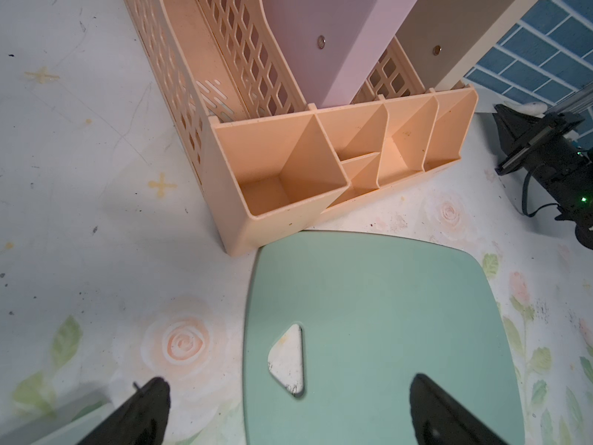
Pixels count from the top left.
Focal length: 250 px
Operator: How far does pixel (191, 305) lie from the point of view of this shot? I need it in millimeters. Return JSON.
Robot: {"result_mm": 208}
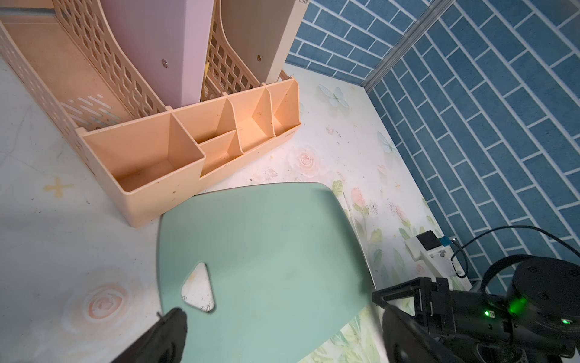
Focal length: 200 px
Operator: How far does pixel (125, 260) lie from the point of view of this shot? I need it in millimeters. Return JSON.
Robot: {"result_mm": 232}
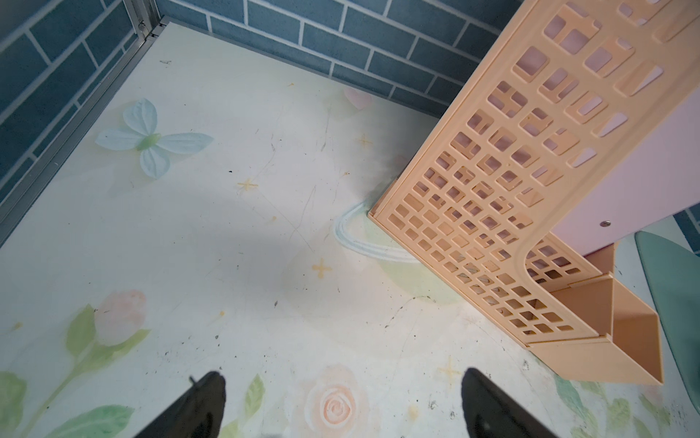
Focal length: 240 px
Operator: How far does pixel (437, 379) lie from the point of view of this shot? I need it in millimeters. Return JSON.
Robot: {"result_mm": 277}
